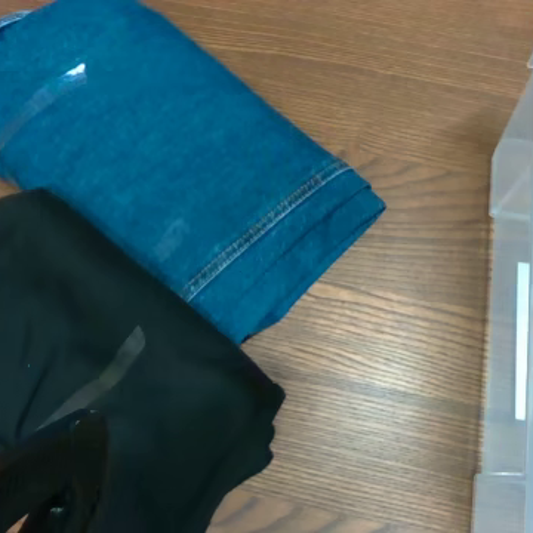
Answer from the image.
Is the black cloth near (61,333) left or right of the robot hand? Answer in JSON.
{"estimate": "left"}
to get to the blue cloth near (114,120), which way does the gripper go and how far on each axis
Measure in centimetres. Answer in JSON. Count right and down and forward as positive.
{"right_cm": -16.5, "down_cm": -1.4, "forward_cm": 29.4}
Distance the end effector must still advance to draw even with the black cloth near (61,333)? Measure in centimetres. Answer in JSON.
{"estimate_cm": 19.1}
